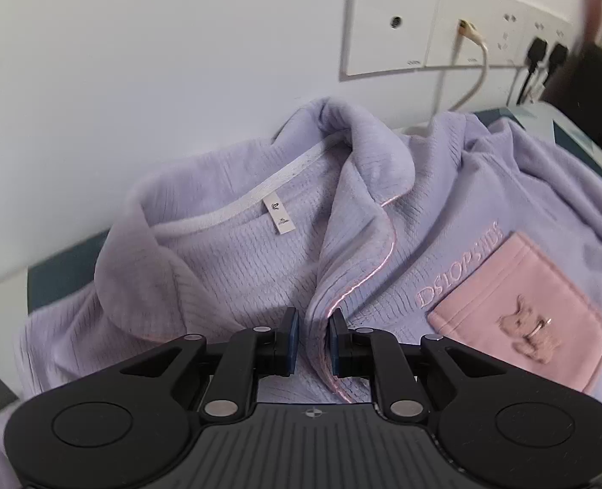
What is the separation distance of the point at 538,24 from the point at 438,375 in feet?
1.400

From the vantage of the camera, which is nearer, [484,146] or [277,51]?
[277,51]

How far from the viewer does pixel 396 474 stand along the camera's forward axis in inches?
1.69

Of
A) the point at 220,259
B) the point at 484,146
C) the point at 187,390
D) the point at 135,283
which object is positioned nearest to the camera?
the point at 187,390

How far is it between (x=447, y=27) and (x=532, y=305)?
0.785ft

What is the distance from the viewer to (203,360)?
8.7 cm

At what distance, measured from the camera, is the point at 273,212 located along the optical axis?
0.202 metres

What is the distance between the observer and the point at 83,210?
200 mm

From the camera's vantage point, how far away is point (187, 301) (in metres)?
0.143

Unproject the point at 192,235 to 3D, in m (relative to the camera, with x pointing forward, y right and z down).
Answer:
(0.194, -0.069, -0.006)

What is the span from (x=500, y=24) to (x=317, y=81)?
0.735 feet

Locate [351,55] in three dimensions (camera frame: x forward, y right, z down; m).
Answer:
(0.208, 0.037, -0.143)

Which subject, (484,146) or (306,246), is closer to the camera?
(306,246)

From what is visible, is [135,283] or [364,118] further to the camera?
[364,118]

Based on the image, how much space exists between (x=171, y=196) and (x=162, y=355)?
0.134 m

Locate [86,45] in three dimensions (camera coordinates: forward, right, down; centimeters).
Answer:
(12.1, -12.1, -11.0)

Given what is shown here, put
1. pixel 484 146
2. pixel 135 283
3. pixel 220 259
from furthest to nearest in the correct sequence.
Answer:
pixel 484 146, pixel 220 259, pixel 135 283

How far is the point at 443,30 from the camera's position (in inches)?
8.43

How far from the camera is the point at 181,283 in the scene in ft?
0.480

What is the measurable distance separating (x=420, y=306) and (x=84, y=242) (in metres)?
0.248

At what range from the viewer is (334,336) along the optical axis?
4.23 inches

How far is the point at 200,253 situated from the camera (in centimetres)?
18.4

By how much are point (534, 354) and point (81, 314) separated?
0.275 meters
